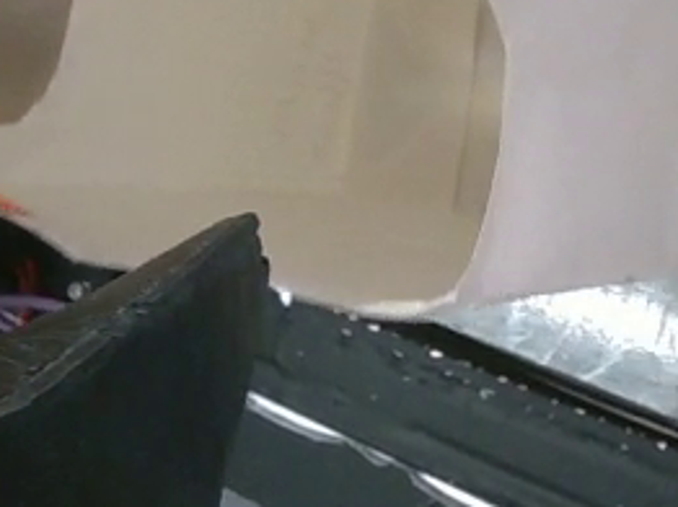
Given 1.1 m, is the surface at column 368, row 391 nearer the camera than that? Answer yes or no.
Yes
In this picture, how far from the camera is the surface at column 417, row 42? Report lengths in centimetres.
50.2 cm
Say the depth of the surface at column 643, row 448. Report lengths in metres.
0.469 m
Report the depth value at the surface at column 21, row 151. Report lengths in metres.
0.354 m
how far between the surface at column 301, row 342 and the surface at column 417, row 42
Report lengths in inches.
6.9 in
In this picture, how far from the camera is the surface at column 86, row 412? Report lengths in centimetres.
10.2 cm
